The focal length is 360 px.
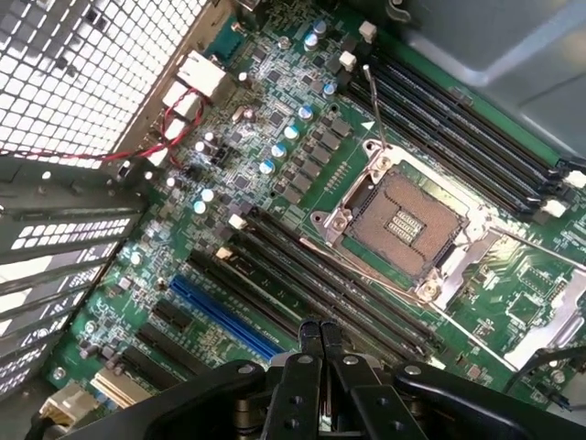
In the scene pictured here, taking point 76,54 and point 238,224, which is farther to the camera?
point 238,224

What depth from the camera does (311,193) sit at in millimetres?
231

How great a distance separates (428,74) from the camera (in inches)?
8.70

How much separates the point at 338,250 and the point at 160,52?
0.151 metres

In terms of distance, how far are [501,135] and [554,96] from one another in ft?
0.127

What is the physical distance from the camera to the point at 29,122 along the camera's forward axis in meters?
0.141

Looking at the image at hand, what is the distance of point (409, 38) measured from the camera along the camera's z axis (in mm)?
218

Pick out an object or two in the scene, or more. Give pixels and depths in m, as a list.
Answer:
- open socket (403, 225): 0.227 m

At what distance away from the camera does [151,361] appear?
244mm

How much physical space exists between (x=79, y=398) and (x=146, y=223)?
126 millimetres

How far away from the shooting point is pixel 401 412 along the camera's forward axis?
78 millimetres

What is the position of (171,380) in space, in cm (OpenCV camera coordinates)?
(-8.2, 10.6, 24.2)

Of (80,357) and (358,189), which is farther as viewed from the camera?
(80,357)

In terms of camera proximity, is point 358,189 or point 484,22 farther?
point 358,189

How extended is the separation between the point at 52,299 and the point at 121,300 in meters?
0.045

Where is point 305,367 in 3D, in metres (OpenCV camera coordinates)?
(0.004, 0.041, 0.102)

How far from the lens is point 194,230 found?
239 millimetres

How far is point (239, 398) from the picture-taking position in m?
0.095
